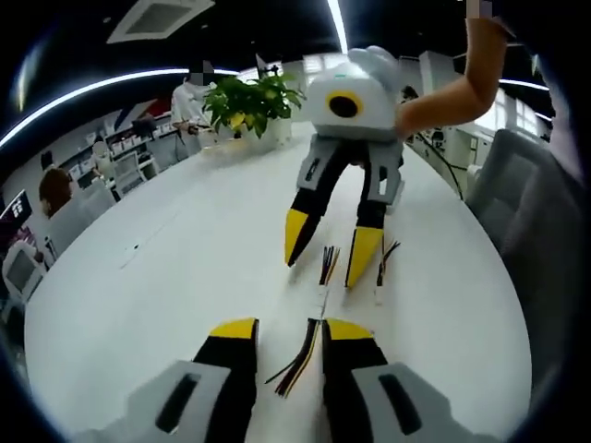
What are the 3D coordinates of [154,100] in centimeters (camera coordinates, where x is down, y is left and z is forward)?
(-304.3, 331.0, 293.9)

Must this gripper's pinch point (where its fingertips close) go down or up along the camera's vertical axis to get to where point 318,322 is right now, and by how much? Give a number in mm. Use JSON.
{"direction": "down", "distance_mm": 28}

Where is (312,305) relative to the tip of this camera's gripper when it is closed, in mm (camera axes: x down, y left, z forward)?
(18, -19, 39)

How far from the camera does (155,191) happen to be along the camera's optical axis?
56.1cm

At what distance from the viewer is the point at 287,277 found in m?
0.195

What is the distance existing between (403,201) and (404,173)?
0.149 meters

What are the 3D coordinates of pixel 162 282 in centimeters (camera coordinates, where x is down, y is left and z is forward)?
(7.1, 17.0, 20.3)

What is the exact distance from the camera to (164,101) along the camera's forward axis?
3116 mm

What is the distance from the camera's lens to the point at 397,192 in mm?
146

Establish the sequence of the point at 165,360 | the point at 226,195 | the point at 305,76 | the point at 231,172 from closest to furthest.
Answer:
the point at 165,360, the point at 226,195, the point at 231,172, the point at 305,76

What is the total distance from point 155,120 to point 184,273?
461.5 centimetres

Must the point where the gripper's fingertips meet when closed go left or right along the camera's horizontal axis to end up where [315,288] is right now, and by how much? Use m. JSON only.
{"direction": "right", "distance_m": 0.023}

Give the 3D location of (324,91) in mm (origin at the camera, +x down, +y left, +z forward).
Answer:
(-106, -24, 123)

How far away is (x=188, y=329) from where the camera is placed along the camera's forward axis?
0.149m

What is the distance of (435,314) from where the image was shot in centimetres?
12.7

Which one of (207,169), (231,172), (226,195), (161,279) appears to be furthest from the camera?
(207,169)

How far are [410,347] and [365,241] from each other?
9.7cm

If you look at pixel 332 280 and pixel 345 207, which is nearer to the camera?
pixel 332 280

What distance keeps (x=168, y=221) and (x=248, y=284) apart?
10.50 inches

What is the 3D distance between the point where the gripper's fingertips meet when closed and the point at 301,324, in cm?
4.0

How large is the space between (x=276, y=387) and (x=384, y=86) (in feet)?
0.798

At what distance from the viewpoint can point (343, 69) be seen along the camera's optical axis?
115 millimetres

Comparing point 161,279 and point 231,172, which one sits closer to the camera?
point 161,279

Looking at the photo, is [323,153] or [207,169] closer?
[323,153]

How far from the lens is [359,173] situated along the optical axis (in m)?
0.405

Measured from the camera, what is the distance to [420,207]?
0.874 ft
